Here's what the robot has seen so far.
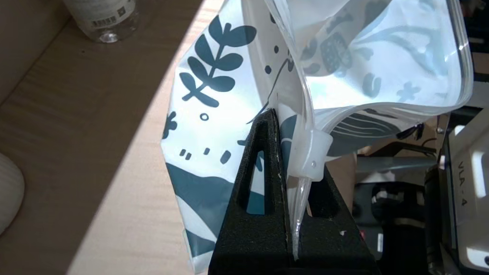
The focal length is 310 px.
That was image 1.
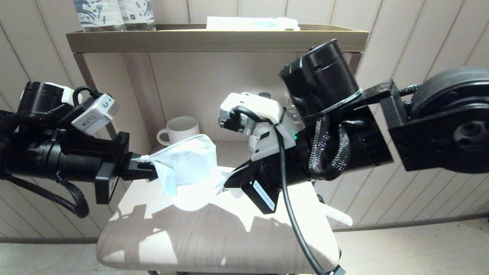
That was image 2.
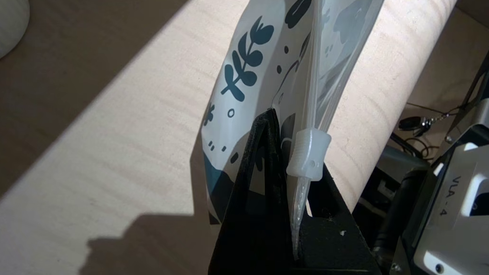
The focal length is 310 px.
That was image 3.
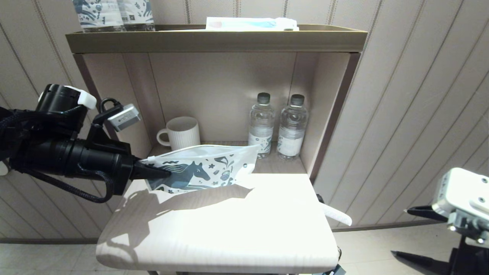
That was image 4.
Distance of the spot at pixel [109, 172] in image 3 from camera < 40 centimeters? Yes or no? Yes
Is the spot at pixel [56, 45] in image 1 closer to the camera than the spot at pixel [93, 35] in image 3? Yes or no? No
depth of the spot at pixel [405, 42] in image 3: Roughly 28.9 centimeters
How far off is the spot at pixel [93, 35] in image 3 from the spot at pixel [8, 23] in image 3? Roughly 5.0 centimeters
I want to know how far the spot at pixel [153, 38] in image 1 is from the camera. Roughly 35.8 centimeters
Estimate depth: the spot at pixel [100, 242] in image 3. Roughly 19.4 centimeters
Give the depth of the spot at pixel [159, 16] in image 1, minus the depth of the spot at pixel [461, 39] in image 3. -92.3 centimeters
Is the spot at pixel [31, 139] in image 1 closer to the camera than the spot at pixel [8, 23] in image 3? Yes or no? No
